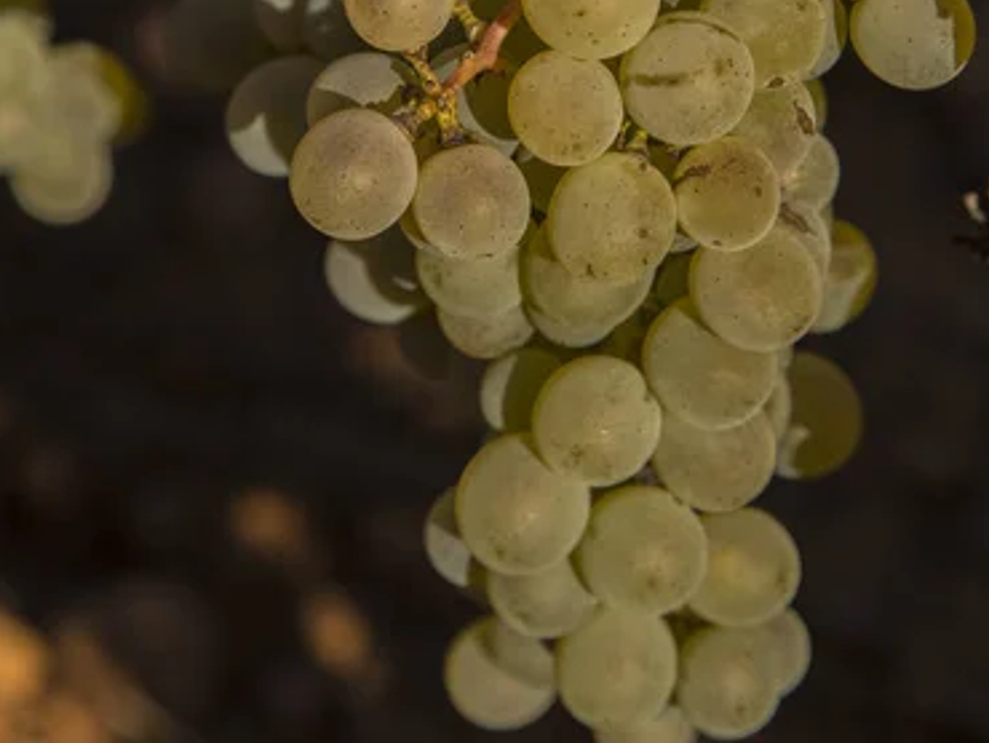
Can you tell whether the green grape at (519,509) is broader than 3 cm?
A. No
B. Yes
Answer: A
Tell me the distance from the viewpoint to the green grape at (519,509).
A. 66.5 cm
B. 30.9 cm
Answer: B
